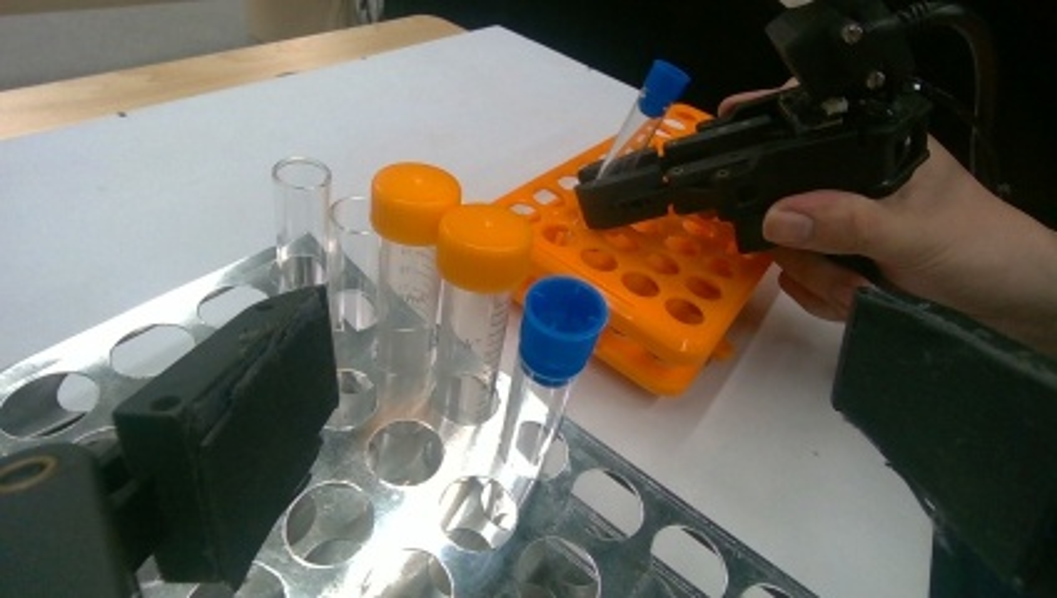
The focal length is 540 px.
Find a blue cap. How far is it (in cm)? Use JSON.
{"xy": [567, 310], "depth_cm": 10.9}
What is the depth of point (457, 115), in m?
0.430
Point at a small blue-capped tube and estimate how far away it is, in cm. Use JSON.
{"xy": [666, 80], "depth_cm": 22.2}
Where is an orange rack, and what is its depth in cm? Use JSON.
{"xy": [666, 267], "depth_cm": 26.1}
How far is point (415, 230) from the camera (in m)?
0.121
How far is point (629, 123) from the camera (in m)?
0.241
